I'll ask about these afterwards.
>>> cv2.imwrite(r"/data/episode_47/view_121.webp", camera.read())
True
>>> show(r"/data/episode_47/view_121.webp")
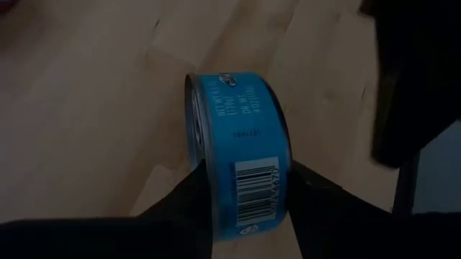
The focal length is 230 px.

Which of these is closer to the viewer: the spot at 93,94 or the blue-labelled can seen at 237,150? Looks like the blue-labelled can seen at 237,150.
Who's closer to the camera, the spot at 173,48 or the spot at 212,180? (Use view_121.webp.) The spot at 212,180.
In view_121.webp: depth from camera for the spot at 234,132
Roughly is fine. 9cm from the camera.
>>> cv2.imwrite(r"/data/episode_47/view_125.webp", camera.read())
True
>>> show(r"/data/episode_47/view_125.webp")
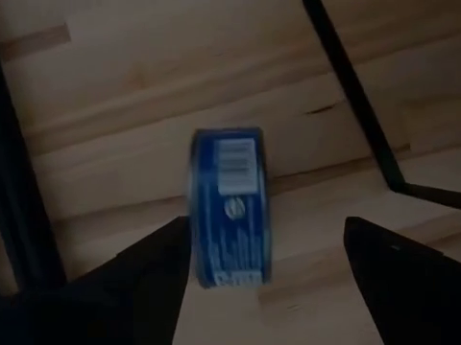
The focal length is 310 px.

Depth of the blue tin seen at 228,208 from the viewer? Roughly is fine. The depth is 12cm.
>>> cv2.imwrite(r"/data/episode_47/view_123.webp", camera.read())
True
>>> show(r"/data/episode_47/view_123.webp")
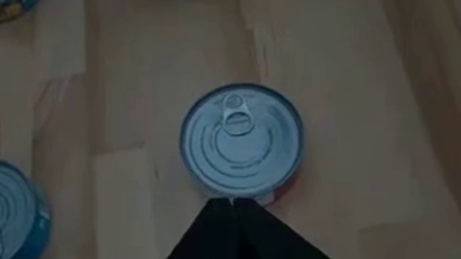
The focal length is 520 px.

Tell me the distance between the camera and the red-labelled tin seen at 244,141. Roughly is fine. Maybe 36cm.
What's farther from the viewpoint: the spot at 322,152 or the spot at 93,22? The spot at 93,22 is the farther one.
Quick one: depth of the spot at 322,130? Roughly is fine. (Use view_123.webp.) Roughly 39cm.
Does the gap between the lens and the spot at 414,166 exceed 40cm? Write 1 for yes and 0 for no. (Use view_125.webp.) 0
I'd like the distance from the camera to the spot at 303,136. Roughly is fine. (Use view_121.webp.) Maybe 19cm.
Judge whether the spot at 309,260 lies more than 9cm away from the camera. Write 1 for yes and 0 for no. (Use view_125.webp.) 1
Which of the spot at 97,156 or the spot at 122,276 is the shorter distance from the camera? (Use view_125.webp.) It's the spot at 122,276.
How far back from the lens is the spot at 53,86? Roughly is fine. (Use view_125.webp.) I'd estimate 22cm.
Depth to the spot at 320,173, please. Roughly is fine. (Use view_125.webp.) About 20cm from the camera.
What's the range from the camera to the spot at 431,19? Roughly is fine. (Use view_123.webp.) Estimated at 43cm.
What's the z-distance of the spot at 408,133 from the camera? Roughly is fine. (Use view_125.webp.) I'd say 19cm.
